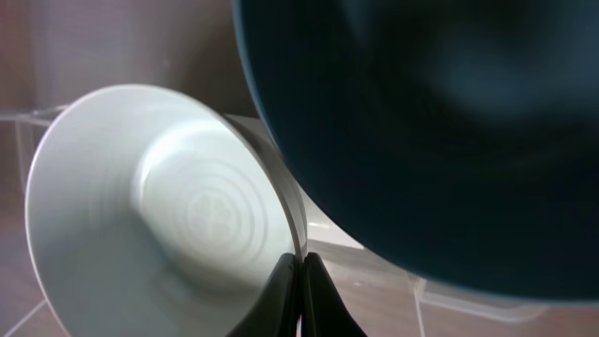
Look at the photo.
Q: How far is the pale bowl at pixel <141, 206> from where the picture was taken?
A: About 148mm from the camera.
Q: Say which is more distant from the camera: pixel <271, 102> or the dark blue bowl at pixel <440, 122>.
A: The dark blue bowl at pixel <440, 122> lies farther out.
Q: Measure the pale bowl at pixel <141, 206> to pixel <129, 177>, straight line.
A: Roughly 16mm in a straight line.
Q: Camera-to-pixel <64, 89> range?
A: About 194mm from the camera.
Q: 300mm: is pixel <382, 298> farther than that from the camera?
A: no
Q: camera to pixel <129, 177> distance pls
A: About 143mm from the camera.
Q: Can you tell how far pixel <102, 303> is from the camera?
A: About 132mm from the camera.
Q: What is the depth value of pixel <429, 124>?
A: Roughly 147mm.
